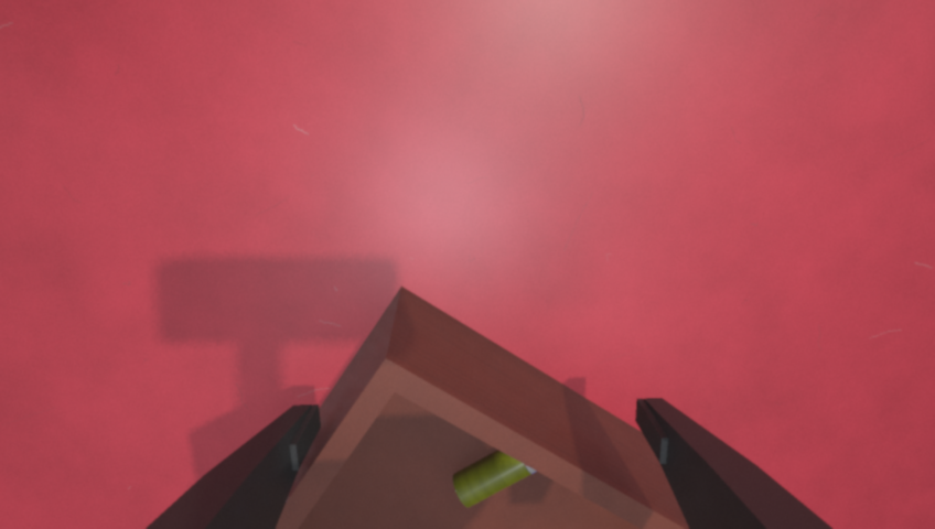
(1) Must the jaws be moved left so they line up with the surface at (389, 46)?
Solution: yes
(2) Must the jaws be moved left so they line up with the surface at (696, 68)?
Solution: no
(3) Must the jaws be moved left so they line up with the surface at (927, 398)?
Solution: no
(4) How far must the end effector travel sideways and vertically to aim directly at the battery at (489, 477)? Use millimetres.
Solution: right by 5 millimeters; down by 46 millimeters
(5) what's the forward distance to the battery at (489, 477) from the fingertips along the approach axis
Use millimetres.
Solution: 28 millimeters
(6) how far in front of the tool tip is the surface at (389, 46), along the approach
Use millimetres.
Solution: 37 millimeters
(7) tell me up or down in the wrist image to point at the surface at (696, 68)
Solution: up
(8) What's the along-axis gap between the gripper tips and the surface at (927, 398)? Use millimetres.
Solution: 56 millimeters
